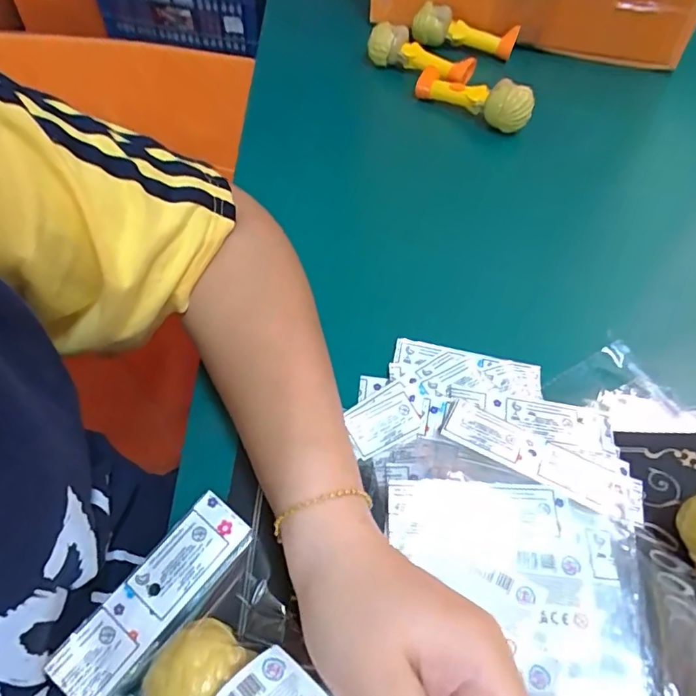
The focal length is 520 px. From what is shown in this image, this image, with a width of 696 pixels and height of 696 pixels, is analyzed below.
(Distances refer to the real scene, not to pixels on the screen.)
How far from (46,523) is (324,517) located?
0.114 metres

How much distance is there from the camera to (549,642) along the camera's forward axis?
249 millimetres

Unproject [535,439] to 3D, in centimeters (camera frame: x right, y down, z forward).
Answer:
(11.1, 5.4, 31.0)

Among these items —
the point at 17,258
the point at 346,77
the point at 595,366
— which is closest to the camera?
the point at 17,258

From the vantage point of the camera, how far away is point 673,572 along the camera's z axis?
0.277 m

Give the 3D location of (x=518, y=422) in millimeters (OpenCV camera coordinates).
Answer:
(104, 46, 320)

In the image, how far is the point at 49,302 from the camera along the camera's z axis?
25.7 cm

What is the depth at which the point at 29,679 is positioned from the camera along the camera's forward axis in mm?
215

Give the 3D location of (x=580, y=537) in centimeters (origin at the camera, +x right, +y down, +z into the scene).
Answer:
(12.4, 10.1, 28.0)

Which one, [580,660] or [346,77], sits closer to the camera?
[580,660]

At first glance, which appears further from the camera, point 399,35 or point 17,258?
point 399,35

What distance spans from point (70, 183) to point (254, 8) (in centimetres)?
186.3

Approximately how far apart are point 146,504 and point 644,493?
32.5 cm

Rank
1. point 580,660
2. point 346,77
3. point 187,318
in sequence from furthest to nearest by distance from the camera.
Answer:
point 346,77, point 187,318, point 580,660

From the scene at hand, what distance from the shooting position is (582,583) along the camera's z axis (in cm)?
26.5

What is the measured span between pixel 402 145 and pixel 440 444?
107.7 cm

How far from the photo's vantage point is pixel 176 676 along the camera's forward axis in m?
0.204

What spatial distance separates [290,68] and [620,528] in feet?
5.865

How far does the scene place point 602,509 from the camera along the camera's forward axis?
289 mm

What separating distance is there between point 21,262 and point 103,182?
0.054m

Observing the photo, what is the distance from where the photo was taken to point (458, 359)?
1.157 ft

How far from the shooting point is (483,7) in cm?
59.8

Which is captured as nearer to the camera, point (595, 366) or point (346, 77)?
point (595, 366)
